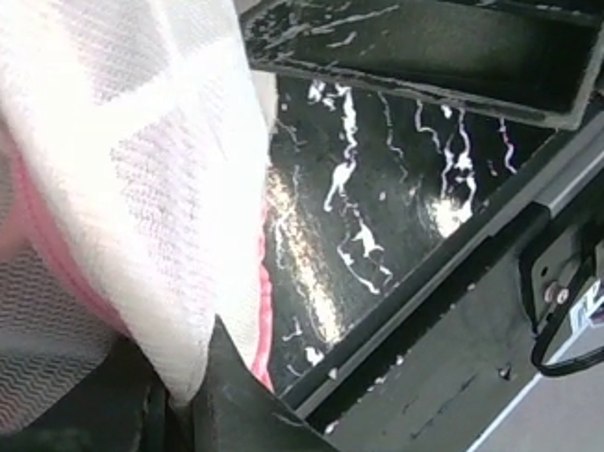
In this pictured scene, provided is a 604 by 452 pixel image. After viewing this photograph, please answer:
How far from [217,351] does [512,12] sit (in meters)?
0.110

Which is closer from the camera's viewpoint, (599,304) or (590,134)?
(590,134)

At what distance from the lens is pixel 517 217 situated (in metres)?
0.417

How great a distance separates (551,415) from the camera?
52.9cm

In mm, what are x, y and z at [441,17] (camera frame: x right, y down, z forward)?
(32, -49, 177)

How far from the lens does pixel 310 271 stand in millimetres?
305

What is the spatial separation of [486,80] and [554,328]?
30.3 cm

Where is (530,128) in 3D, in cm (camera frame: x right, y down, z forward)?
(11.2, -4.8, 38.0)

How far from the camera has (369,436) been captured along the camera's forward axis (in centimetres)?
38.2

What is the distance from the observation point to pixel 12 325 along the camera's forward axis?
144 mm

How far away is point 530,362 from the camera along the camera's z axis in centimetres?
46.9

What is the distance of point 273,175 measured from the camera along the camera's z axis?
0.887ft

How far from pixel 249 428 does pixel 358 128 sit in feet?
0.716

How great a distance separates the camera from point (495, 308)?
16.55 inches

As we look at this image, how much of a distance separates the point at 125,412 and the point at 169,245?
1.46 inches

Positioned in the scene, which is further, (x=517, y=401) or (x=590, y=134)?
(x=517, y=401)

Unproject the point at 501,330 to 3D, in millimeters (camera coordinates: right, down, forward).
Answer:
(112, 60, 432)

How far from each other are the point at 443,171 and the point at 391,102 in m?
0.056

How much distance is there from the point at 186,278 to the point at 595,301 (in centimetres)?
43.9

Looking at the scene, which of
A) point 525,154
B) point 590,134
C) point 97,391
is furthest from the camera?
point 590,134

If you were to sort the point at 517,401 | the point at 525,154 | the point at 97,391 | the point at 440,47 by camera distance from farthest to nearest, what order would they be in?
the point at 517,401, the point at 525,154, the point at 440,47, the point at 97,391

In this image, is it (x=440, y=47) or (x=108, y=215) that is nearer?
(x=108, y=215)

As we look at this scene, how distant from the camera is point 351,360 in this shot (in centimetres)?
36.2
